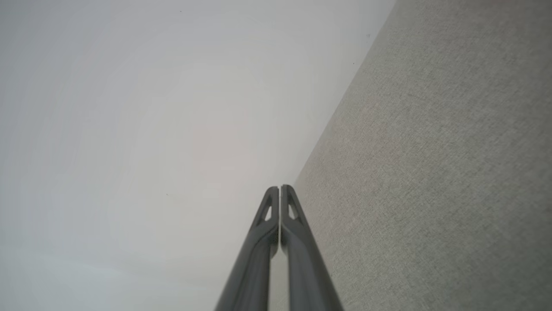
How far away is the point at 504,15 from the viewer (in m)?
0.14

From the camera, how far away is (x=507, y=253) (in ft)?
0.36

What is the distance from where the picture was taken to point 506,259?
4.37 inches
